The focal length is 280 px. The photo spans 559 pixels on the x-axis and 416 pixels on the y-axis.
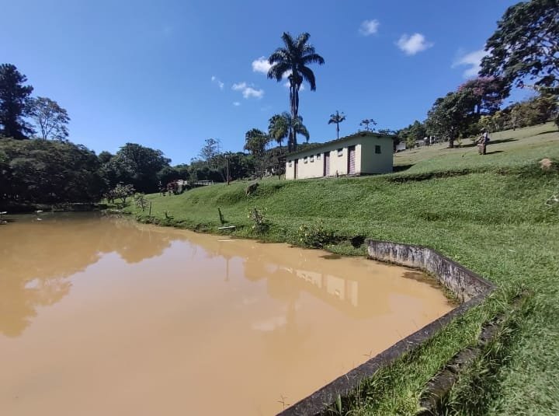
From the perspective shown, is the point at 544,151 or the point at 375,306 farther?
the point at 544,151

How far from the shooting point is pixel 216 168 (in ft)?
160

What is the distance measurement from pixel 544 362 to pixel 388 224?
8545 millimetres

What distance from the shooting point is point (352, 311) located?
17.0ft

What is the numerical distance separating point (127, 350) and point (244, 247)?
6982 mm

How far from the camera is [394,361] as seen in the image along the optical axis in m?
2.62

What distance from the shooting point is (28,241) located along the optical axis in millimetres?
13273

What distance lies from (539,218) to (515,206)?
894mm

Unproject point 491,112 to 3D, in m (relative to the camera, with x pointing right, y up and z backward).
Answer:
(24.21, 10.93, -32.38)

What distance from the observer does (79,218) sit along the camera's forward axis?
23.9 metres

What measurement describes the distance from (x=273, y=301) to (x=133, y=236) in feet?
40.0

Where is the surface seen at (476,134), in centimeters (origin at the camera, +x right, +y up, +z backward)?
(1861, 697, -2675)

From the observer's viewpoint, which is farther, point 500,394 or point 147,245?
point 147,245

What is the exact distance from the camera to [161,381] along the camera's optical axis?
3344mm

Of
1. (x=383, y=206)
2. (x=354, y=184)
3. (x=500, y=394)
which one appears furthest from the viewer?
(x=354, y=184)

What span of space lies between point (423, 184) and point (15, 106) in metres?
52.2

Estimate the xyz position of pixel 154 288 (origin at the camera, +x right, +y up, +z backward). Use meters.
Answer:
(-3.01, -1.92, -6.79)

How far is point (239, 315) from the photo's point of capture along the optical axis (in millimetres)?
5102

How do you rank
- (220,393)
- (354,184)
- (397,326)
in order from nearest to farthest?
1. (220,393)
2. (397,326)
3. (354,184)

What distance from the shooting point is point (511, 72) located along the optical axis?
25891mm

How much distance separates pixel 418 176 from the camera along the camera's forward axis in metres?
13.7

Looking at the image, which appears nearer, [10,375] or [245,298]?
[10,375]

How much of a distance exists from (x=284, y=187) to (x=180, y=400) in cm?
1614
